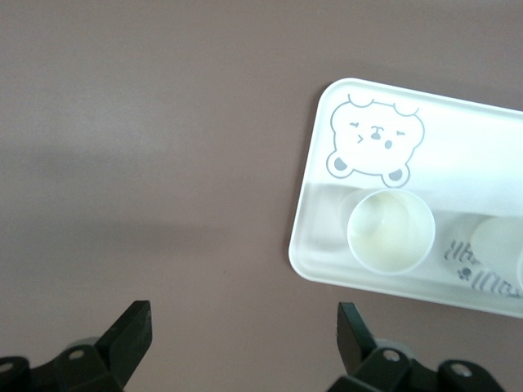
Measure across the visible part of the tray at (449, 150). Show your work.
Physical size ≈ 22.4 cm
Edges: (403, 296), (438, 95)
Size in pixels = √((438 - 403)² + (296 - 95)²) = 204 px
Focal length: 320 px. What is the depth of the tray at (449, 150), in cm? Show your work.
Depth = focal length · physical size / size in pixels = 320 · 22.4 / 204 = 35.1 cm
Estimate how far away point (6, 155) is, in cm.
34.9
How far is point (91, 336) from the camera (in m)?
0.377
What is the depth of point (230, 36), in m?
0.331
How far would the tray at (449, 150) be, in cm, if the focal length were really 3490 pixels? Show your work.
Depth = focal length · physical size / size in pixels = 3490 · 22.4 / 204 = 383.2 cm
